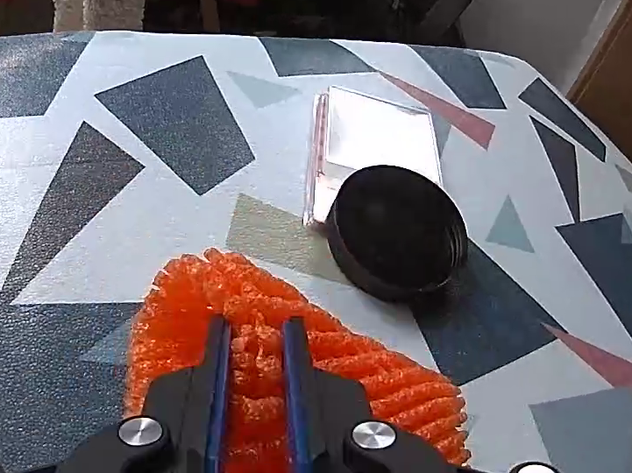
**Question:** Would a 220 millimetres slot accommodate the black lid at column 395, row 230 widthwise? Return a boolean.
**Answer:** true

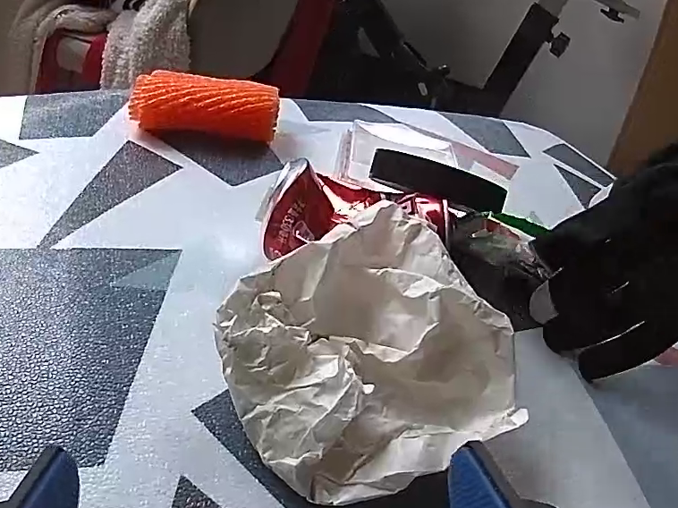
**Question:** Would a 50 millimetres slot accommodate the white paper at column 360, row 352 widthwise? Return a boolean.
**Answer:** false

